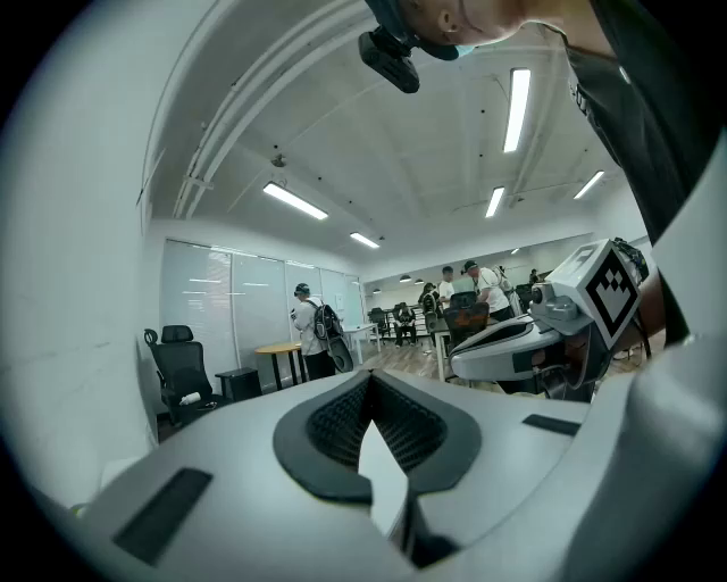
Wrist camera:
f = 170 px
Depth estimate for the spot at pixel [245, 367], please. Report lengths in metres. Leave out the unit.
2.027
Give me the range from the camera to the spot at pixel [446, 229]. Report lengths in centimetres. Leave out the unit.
455.0
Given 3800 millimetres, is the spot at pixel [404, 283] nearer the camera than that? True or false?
false
